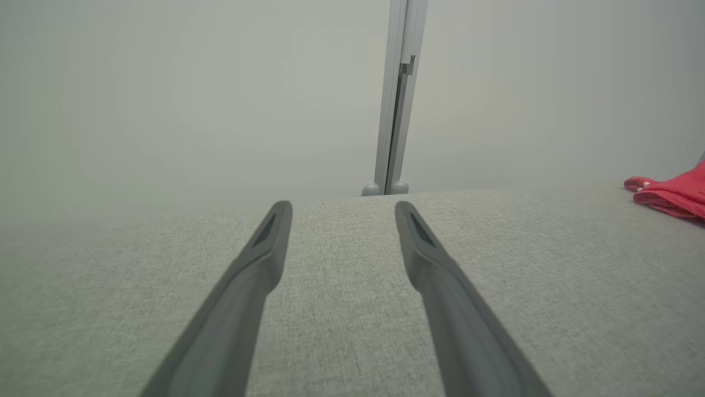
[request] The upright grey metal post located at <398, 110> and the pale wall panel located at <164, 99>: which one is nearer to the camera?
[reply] It looks like the pale wall panel is nearer.
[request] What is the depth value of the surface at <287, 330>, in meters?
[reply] 0.138 meters from the camera.
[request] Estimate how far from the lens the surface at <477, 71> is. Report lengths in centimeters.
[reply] It's about 53.9 centimeters away.
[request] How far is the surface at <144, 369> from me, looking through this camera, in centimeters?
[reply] It's 11.8 centimeters away.
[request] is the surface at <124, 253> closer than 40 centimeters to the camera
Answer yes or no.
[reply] yes
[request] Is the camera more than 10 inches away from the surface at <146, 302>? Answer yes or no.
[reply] no
